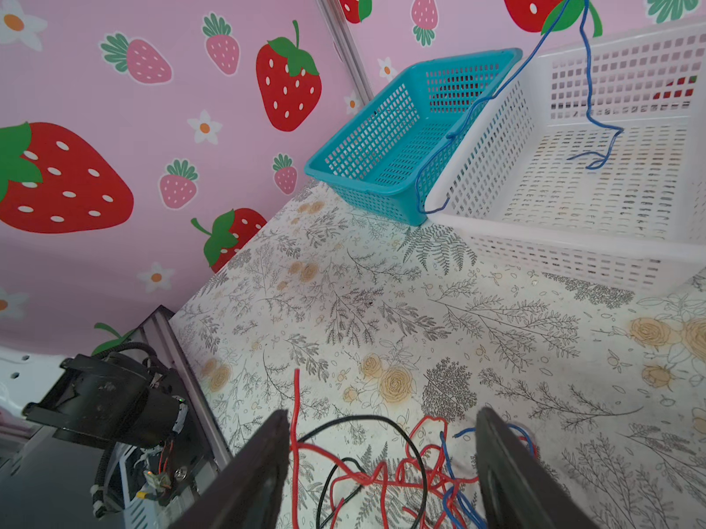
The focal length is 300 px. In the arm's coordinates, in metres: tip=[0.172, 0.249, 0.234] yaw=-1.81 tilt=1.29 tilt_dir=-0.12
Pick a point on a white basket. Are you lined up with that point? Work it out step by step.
White basket: at (680, 206)
Going straight down, the gripper lands at: (484, 520)
Error right in the image ≈ 0.270 m
Error up in the image ≈ 0.230 m
Image right, in the arm's axes = (cos(yaw), sin(yaw)) = (cos(-1.81), sin(-1.81)) = (-0.237, -0.972)
Image up, in the arm's axes = (-sin(yaw), cos(yaw)) = (0.972, -0.237)
Move = error right * image right + error up * image up = 0.270 * (-0.237, -0.972) + 0.230 * (0.972, -0.237) = (0.160, -0.317) m
New position = tip + move = (0.172, 0.249) + (0.160, -0.317) = (0.332, -0.068) m
Length of the move = sqrt(0.160^2 + (-0.317)^2) = 0.355 m
Lined up (within 0.02 m)? 0.355 >= 0.02, so no
